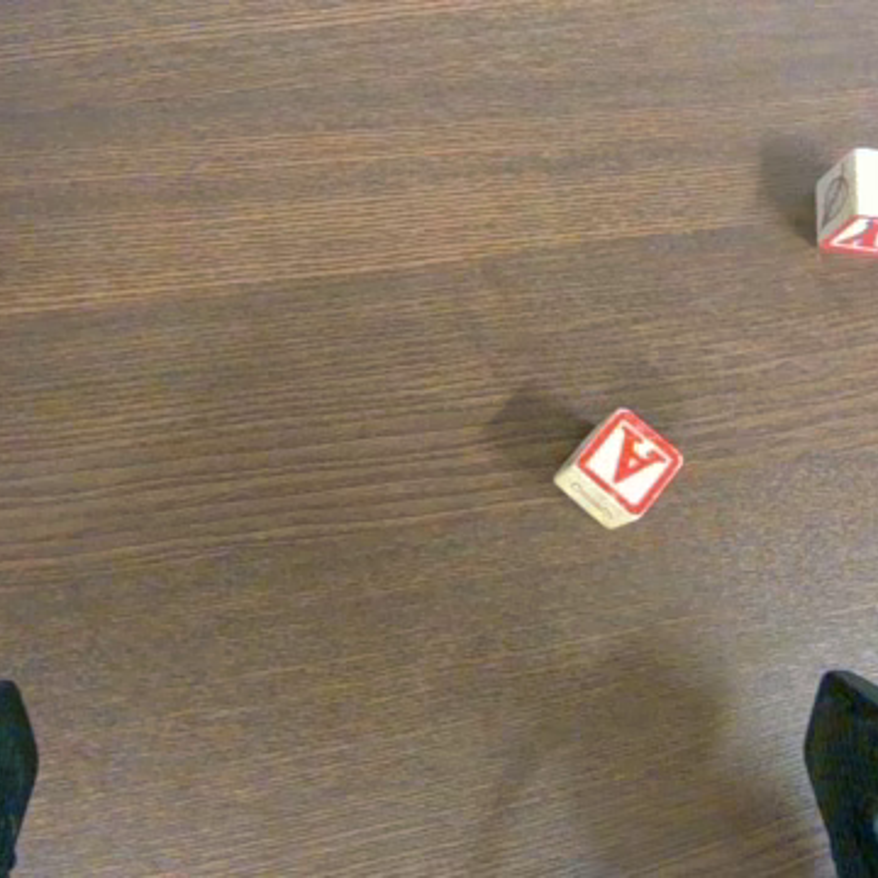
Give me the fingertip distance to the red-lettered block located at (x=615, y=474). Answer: Approx. 197 millimeters.
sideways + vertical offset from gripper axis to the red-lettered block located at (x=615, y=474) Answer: 67 millimeters to the right; 61 millimeters down.
